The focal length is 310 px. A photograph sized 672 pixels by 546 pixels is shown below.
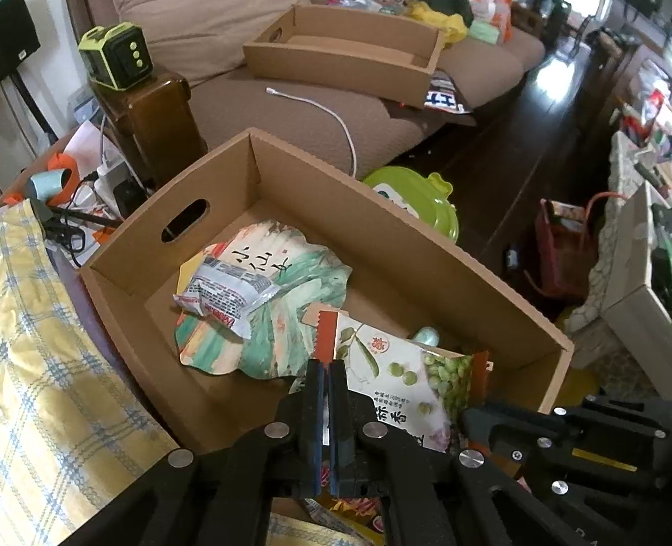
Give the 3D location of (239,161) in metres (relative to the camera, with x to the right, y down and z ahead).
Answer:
(-0.108, -0.129, 0.325)

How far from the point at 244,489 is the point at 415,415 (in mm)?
96

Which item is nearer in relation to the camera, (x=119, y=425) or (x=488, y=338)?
(x=119, y=425)

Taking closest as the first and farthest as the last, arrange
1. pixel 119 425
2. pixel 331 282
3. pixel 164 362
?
pixel 119 425, pixel 164 362, pixel 331 282

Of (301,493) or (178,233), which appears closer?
(301,493)

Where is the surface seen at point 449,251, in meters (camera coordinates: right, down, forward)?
(0.091, -0.018, 0.236)

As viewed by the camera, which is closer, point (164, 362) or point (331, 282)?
point (164, 362)

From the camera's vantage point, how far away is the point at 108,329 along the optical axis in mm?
200

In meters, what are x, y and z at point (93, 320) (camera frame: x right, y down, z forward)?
(-0.200, 0.037, 0.195)

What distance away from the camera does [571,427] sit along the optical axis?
3.93 inches

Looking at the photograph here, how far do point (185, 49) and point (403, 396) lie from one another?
2.450 feet

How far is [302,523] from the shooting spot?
128 mm

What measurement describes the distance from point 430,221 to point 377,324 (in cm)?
24.7

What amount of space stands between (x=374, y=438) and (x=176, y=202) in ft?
1.003

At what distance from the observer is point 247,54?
19.45 inches

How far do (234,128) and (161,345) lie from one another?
37.4 centimetres

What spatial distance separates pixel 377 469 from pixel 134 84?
17.35 inches

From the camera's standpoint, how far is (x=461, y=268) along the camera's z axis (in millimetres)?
237

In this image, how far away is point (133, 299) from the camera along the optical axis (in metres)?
0.295

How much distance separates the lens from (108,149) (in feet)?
1.509

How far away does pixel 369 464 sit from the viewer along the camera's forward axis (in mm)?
69

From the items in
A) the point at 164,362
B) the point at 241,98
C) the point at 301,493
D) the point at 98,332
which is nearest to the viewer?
the point at 301,493

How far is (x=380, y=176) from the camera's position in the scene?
0.530 meters
